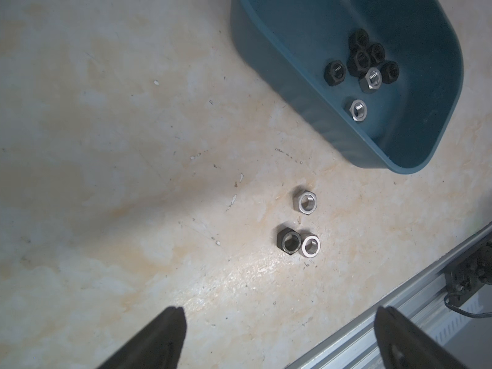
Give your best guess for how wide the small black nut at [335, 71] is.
Width-wise, the small black nut at [335, 71] comes in at 2.6 cm.
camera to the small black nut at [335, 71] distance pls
By my estimate, the small black nut at [335, 71] is 23.4 cm from the camera.
